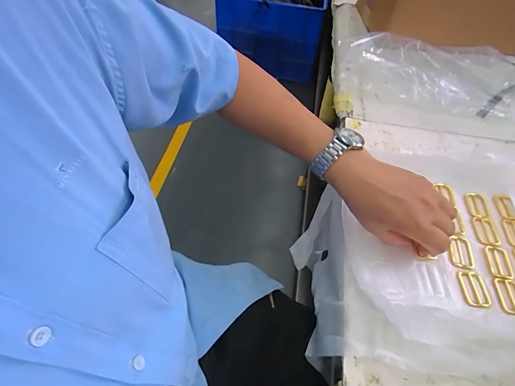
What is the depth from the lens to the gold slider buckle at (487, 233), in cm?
42.9
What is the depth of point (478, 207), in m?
0.450
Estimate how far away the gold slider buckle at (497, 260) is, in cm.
40.1
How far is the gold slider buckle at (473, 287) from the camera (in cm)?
37.8
